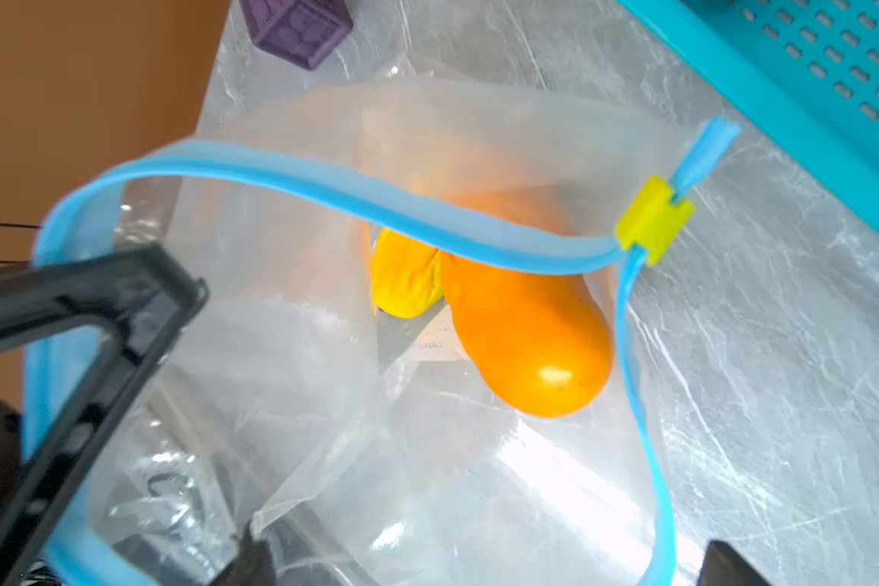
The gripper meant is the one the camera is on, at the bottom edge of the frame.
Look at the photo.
end effector approach distance the mango at (522, 339) - 105mm
the mango at (522, 339) L-R distance from jaws - Right 12mm
